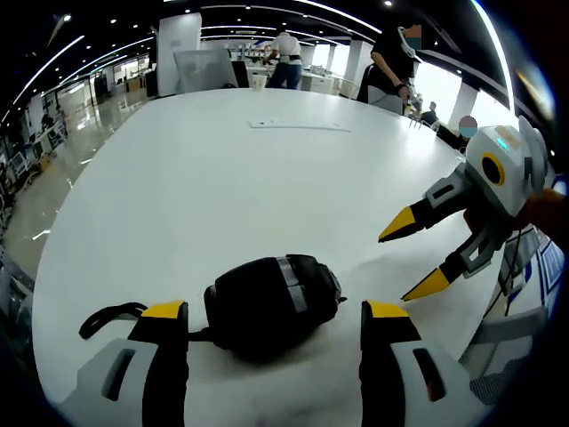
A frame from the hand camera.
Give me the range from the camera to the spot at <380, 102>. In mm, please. 1109 millimeters.
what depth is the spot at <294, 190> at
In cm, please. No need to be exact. 27 centimeters.
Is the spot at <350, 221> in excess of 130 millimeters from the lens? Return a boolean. True
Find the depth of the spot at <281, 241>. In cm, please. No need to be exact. 21 centimeters.
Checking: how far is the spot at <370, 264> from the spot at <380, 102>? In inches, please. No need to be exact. 58 inches.
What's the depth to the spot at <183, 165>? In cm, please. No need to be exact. 29 centimeters.
